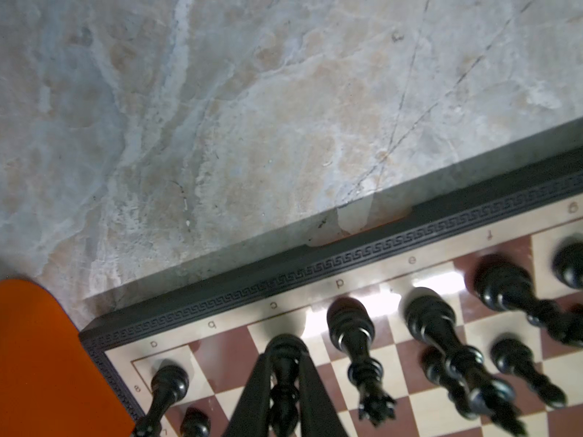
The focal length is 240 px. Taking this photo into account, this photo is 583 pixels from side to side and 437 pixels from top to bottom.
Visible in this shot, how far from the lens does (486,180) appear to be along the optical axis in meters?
0.108

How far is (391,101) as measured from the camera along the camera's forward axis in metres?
0.103

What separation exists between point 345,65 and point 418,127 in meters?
0.039

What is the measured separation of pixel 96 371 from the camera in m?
0.132

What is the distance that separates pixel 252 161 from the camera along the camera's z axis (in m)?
0.109

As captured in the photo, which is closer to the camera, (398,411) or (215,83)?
(215,83)

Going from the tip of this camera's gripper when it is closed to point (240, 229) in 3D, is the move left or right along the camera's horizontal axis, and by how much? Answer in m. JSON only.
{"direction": "left", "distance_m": 0.021}

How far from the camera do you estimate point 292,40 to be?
0.098 metres

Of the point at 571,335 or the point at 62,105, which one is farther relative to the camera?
the point at 62,105

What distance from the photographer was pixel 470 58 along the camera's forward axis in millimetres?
100

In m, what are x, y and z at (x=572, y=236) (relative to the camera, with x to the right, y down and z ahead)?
(0.111, 0.007, 0.101)

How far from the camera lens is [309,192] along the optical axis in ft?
0.370

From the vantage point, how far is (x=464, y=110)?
104 millimetres

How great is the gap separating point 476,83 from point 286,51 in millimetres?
77

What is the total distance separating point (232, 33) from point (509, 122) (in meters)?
0.118

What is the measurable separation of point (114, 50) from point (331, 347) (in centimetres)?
15.1

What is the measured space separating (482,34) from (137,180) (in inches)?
5.99

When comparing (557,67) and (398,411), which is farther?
(398,411)

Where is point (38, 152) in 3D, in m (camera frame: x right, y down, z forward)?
(-0.114, -0.028, 0.108)

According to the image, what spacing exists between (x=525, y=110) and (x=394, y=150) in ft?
0.175

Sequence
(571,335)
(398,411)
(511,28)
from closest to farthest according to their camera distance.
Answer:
(571,335) → (511,28) → (398,411)

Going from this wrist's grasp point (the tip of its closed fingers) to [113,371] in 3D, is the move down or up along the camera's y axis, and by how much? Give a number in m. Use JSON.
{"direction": "down", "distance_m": 0.019}

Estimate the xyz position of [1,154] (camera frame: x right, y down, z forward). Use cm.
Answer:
(-13.2, -2.7, 10.8)

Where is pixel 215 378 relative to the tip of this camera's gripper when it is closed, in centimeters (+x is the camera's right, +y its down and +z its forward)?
(-3.5, 2.2, 2.8)

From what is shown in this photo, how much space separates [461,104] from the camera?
0.104 m

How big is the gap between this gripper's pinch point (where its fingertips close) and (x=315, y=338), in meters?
0.026

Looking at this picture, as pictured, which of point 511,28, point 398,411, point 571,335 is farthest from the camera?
point 398,411
